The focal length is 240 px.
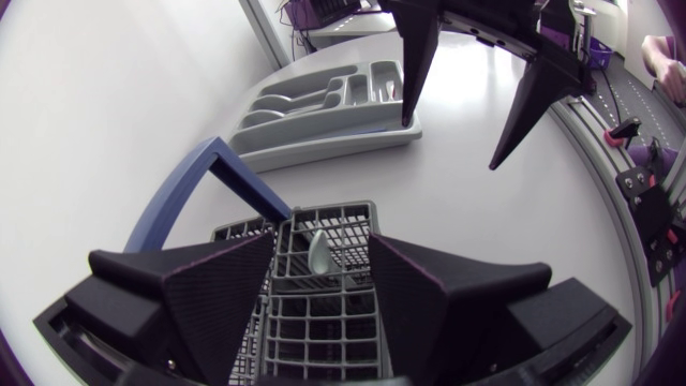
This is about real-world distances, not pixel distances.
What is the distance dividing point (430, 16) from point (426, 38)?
1.5 centimetres

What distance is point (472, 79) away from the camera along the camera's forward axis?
0.42 meters

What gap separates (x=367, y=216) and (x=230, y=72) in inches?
39.04

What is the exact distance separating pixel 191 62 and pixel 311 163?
662mm

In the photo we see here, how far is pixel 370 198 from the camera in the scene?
12.41 inches

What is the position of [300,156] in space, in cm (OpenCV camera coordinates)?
(-5.1, -3.0, 38.4)

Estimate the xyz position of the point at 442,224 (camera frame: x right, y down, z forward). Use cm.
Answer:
(12.5, 5.7, 25.5)

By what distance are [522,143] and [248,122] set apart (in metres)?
0.52

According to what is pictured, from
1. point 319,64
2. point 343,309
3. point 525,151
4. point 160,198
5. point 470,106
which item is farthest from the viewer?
point 319,64

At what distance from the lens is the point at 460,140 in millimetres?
326

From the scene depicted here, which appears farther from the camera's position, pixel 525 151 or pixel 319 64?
pixel 319 64

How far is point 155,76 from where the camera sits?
21.43 inches

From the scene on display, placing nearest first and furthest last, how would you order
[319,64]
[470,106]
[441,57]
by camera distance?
[470,106], [441,57], [319,64]

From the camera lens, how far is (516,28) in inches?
3.75

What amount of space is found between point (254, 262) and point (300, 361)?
2.95 inches

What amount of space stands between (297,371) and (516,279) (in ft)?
0.44

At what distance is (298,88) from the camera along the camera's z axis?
1.878ft

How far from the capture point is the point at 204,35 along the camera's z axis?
29.27 inches

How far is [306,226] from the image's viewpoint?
17.4 centimetres

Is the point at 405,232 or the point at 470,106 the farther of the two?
the point at 470,106

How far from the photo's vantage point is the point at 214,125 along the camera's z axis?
69.9 cm

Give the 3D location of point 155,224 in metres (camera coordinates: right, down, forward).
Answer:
(-0.065, 0.018, 0.070)

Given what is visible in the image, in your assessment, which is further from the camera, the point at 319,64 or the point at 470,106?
the point at 319,64
